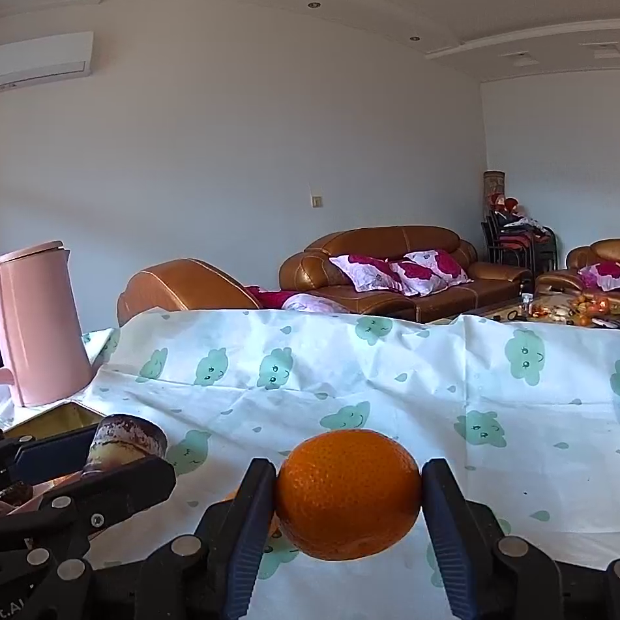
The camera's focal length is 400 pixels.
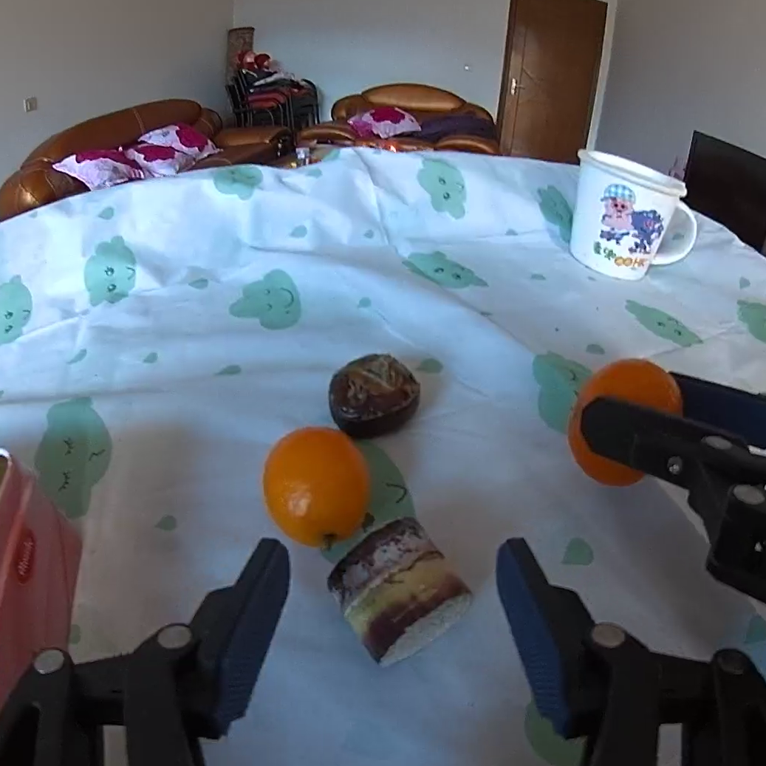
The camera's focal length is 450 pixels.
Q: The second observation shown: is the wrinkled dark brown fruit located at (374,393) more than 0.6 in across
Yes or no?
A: Yes.
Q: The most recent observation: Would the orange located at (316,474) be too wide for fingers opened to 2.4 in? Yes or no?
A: No.
